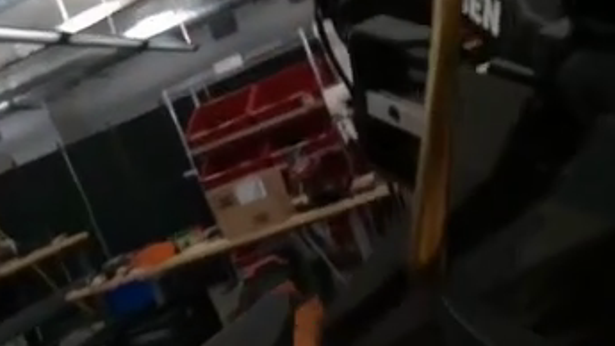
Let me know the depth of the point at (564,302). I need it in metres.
approximately 0.119 metres
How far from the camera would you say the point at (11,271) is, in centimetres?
approximately 348.8 centimetres
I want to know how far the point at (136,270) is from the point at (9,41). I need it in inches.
approximately 96.4 inches
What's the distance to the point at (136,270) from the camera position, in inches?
approximately 115.2 inches
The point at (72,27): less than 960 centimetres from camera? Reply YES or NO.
YES
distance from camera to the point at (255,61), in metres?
approximately 4.776 metres
